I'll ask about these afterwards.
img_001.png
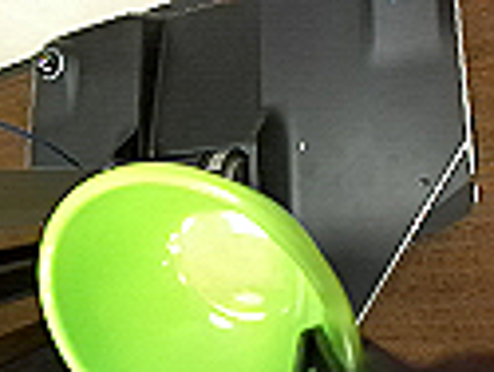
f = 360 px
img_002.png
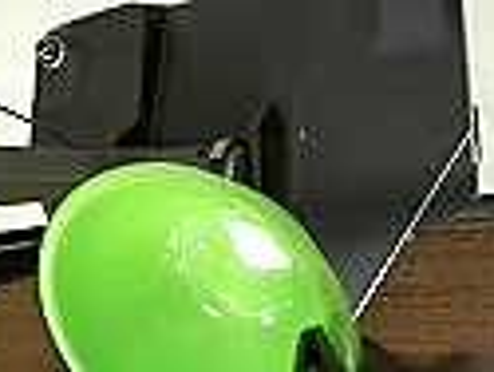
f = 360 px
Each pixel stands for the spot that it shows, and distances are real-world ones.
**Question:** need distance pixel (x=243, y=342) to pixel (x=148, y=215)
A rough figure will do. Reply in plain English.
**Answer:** Close to 3 in.

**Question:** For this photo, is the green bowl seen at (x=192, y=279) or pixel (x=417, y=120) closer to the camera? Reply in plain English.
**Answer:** The green bowl seen at (x=192, y=279) sits closer.

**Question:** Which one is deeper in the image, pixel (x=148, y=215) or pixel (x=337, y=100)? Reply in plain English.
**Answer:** pixel (x=337, y=100)

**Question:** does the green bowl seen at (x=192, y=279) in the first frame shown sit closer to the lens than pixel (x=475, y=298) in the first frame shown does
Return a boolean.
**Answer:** True

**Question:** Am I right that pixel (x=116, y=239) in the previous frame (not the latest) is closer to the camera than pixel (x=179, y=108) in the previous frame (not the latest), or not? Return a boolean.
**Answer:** True

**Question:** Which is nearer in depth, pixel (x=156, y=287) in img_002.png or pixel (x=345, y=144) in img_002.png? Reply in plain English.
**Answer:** Looks like pixel (x=156, y=287) in img_002.png.

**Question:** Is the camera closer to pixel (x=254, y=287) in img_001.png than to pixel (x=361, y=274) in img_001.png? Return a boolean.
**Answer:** True

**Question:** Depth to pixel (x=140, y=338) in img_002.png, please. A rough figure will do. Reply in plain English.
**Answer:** It's about 6 in away.

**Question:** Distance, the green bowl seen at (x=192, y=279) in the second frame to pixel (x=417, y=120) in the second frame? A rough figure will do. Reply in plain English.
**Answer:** Around 12 in.

